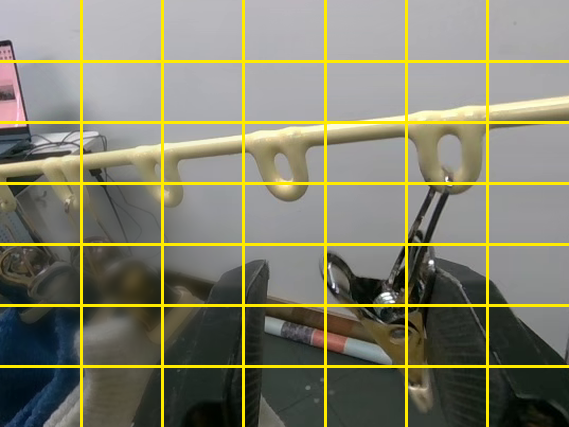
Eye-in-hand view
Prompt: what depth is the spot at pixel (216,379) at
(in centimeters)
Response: 6.1 cm

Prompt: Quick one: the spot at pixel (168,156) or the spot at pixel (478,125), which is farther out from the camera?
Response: The spot at pixel (168,156)

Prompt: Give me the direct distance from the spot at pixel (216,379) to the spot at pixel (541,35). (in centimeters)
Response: 75.3 cm

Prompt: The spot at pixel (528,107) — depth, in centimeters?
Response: 7.2 cm

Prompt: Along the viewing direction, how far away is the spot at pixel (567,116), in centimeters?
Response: 7.0 cm

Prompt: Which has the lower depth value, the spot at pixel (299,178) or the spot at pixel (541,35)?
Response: The spot at pixel (299,178)

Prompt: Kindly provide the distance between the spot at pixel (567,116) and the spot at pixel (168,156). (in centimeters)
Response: 8.4 cm

